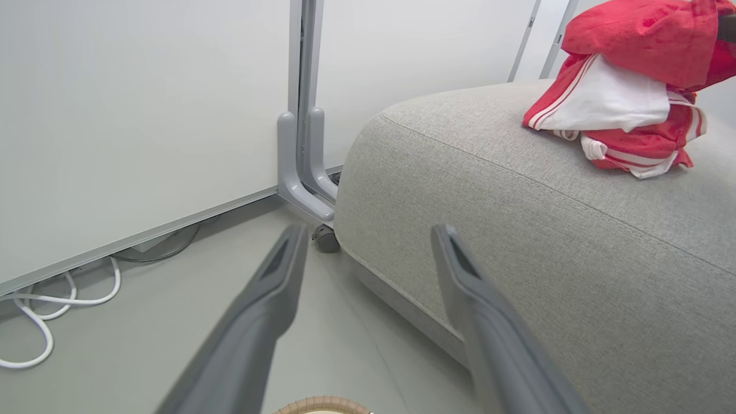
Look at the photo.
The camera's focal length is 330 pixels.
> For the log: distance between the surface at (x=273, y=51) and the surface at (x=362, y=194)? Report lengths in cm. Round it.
32
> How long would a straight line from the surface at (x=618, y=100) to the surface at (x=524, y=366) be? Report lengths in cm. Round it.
34
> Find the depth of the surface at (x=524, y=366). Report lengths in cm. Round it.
6
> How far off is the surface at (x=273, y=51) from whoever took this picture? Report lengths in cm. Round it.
58
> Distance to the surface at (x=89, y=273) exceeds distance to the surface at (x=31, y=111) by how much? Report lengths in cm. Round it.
17
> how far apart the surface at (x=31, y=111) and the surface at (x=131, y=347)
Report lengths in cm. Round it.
33
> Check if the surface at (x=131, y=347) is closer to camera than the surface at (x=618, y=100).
no
